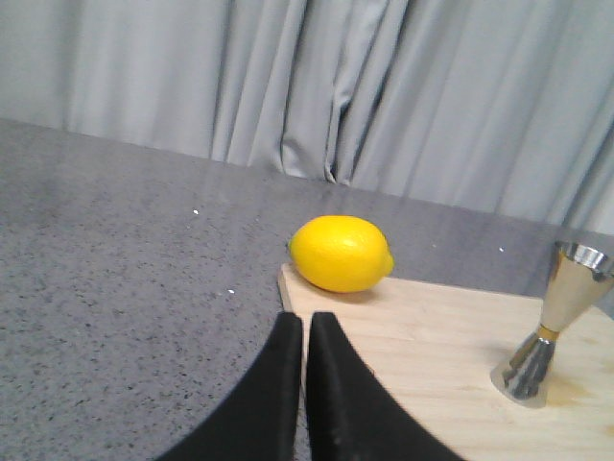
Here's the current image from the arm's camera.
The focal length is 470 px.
How far is the jigger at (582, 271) from where the fingertips are? Answer in cm. Answer in JSON.
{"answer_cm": 25}
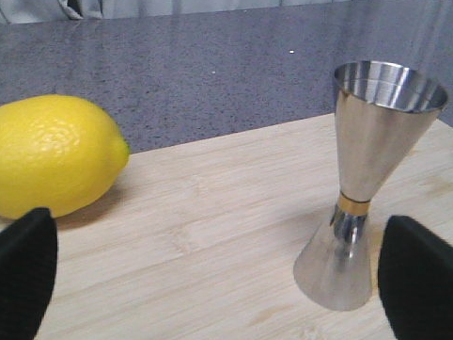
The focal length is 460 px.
How far is the jigger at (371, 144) from where the fingertips are? Answer in cm. Answer in JSON.
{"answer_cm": 10}
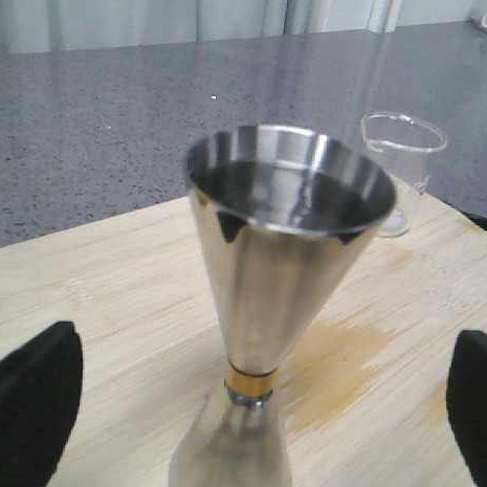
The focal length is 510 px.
How far is the jigger from where the fingertips are? Answer in cm. Answer in JSON.
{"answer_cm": 4}
